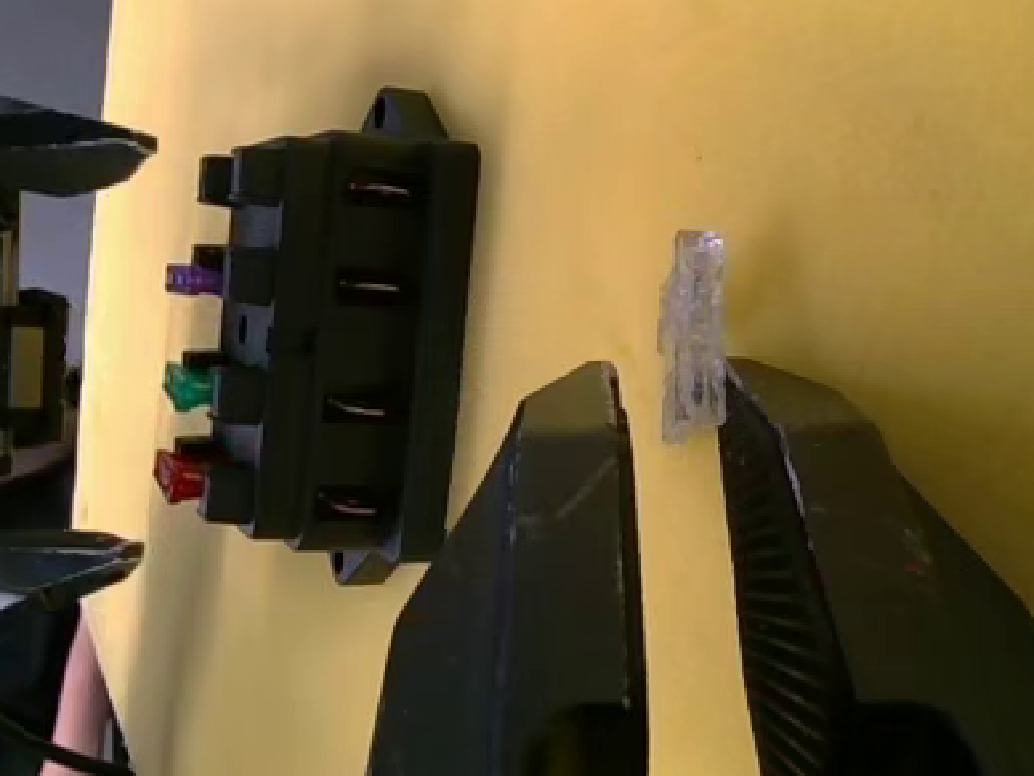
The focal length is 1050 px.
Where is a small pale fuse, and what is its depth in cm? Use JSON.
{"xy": [689, 338], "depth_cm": 10.2}
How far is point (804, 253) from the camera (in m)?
0.102
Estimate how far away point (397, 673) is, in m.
0.065
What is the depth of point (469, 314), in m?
0.166
